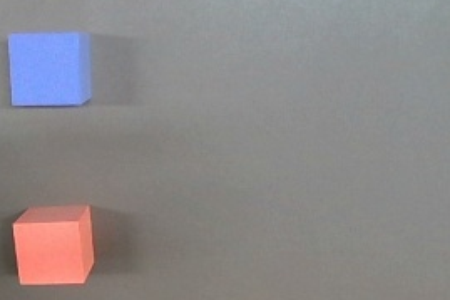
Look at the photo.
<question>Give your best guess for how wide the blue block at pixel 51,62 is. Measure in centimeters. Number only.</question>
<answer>6.7</answer>
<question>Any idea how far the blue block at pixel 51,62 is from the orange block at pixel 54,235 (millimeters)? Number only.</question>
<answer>153</answer>
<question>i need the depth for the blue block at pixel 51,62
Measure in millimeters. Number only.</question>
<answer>547</answer>
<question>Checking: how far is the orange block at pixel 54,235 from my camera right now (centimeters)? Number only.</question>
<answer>59.1</answer>
